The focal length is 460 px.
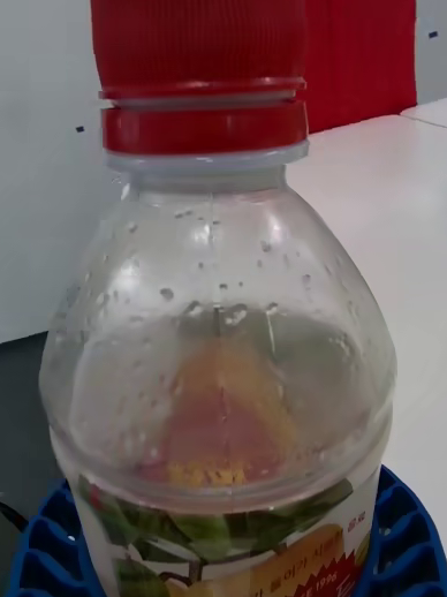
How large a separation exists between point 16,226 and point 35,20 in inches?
26.62

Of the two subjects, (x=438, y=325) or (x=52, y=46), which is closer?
(x=438, y=325)

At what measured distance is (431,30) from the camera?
5.555 feet

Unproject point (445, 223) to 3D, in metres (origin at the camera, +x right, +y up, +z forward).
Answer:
(0.244, 0.083, 0.498)

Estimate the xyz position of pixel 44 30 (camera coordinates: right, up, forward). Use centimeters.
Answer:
(-54.8, 82.0, 140.6)

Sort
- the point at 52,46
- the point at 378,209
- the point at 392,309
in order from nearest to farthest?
the point at 392,309 → the point at 378,209 → the point at 52,46

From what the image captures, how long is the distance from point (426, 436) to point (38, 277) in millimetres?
1779

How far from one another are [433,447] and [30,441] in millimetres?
1486

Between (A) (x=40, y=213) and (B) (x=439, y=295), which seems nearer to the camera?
(B) (x=439, y=295)

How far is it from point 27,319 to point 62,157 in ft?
2.358

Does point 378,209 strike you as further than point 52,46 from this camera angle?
No

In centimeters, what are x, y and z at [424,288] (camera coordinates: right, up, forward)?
(17.7, 0.9, 39.7)

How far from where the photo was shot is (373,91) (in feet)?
3.094

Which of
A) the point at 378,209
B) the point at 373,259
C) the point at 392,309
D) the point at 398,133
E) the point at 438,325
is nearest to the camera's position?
the point at 438,325

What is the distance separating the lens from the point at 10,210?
5.412 feet

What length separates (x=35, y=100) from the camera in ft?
4.874

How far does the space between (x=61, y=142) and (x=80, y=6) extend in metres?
0.409

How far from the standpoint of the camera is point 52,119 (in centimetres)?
152.1

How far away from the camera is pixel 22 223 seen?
1681 millimetres

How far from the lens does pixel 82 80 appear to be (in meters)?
1.486

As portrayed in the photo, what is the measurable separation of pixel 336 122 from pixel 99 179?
96.9 centimetres

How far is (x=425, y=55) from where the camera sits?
5.679 ft

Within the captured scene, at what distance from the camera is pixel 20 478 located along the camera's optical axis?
1340mm
